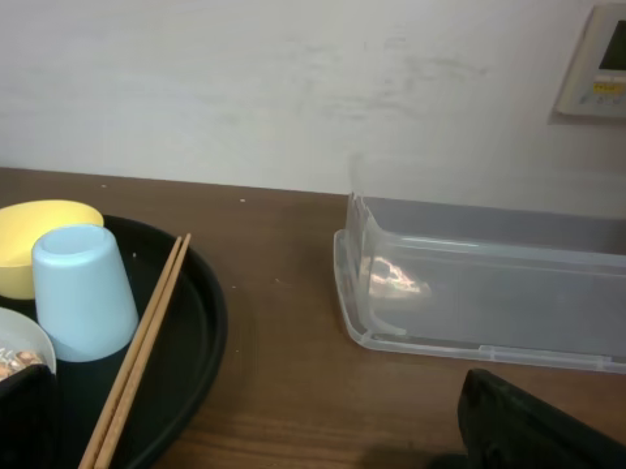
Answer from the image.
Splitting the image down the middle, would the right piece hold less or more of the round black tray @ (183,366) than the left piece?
less
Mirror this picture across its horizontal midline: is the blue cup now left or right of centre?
left
